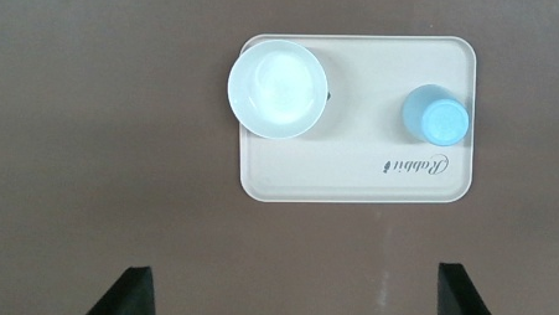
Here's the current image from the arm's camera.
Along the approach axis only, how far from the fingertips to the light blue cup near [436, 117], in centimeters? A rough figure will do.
39
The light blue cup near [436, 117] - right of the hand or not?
yes
